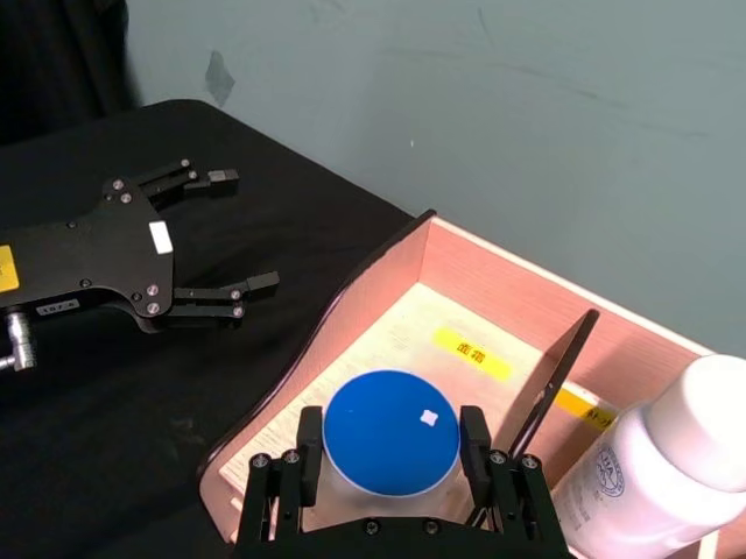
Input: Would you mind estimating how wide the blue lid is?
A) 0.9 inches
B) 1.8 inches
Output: B
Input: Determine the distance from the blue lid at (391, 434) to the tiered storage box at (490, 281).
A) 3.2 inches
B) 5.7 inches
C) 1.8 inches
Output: B
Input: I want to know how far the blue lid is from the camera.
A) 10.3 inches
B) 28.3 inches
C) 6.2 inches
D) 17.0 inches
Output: C
